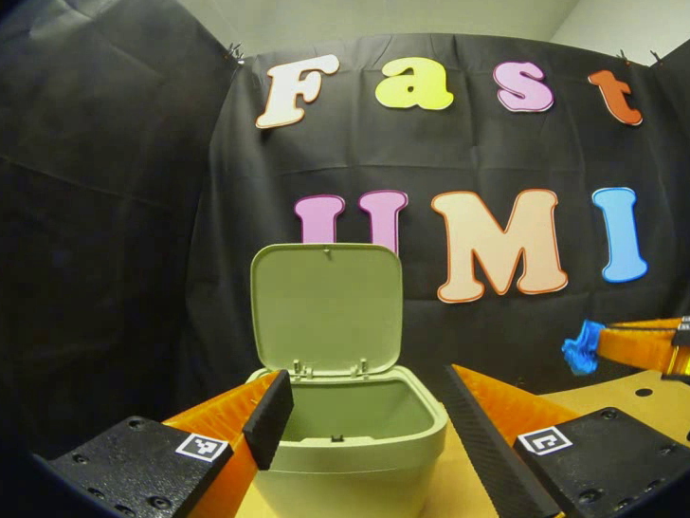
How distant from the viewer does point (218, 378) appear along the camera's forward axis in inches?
33.35

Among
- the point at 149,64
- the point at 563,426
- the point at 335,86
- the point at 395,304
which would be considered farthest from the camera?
the point at 335,86

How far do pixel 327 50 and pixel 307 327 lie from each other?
0.992 meters

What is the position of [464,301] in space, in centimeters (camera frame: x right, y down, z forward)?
(28.6, 12.0, 68.4)

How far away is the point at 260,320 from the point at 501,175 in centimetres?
66.1

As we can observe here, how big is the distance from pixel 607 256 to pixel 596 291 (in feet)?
0.353

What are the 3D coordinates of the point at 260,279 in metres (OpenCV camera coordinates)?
(-0.106, 0.030, 0.367)

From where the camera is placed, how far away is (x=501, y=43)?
25.14 inches

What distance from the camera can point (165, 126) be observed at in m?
0.638

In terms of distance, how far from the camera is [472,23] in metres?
1.341

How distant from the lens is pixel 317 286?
0.373 m

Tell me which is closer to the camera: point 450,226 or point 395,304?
point 395,304

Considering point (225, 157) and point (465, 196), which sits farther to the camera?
point (225, 157)

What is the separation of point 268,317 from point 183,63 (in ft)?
2.832

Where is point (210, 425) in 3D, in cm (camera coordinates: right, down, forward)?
(-5.2, 7.3, 9.2)

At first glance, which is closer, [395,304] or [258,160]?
[395,304]

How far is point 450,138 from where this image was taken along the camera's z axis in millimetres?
693

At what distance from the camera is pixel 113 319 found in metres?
0.538

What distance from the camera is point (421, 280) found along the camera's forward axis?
0.711m

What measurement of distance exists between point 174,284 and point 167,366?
0.904 ft

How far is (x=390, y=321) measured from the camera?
0.383 meters

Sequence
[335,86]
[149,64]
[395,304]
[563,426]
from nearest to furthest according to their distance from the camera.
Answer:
[563,426] → [395,304] → [149,64] → [335,86]

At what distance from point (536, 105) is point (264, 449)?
3.173 feet
